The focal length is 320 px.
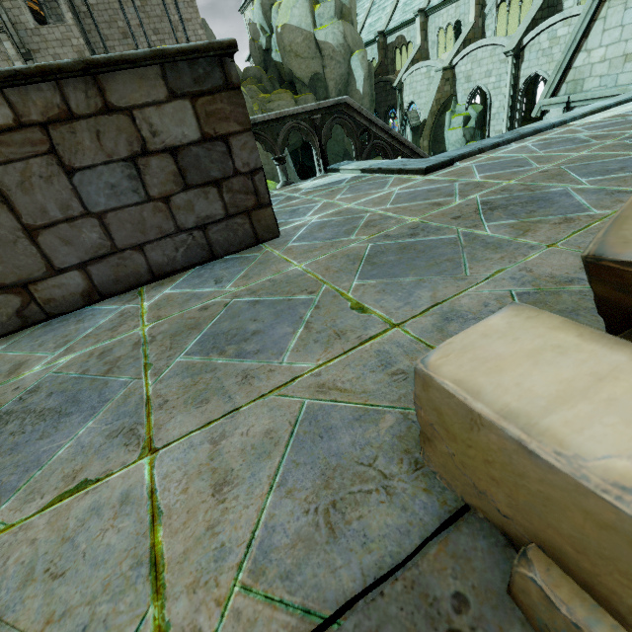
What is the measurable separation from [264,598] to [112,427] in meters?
1.01

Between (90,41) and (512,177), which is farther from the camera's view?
(90,41)

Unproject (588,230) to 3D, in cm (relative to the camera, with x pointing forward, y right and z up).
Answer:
(202, 174, 55)

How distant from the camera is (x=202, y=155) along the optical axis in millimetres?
2729

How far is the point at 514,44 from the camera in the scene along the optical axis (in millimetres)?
21328

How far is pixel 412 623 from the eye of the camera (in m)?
0.65

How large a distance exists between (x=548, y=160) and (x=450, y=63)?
30.6m

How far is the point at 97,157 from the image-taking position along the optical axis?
2408mm

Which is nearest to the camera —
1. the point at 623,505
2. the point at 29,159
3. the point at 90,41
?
the point at 623,505

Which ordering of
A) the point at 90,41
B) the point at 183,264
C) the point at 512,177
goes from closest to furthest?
the point at 183,264, the point at 512,177, the point at 90,41

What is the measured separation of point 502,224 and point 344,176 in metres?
4.02

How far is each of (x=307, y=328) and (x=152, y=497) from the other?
1.00m

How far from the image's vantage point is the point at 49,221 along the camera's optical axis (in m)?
2.41

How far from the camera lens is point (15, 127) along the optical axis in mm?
2152

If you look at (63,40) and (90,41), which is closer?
(63,40)

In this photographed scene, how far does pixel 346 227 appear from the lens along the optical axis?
10.3 ft

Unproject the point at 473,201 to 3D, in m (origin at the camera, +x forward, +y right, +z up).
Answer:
(2.99, 1.49, 1.08)

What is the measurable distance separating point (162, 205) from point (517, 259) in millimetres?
2736

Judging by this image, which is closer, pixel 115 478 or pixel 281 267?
pixel 115 478

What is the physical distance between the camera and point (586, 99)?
9.18 meters

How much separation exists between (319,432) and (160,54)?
2.87 m

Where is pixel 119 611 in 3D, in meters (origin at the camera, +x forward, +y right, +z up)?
(0.80, -0.50, -0.75)

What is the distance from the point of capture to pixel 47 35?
70.1 ft
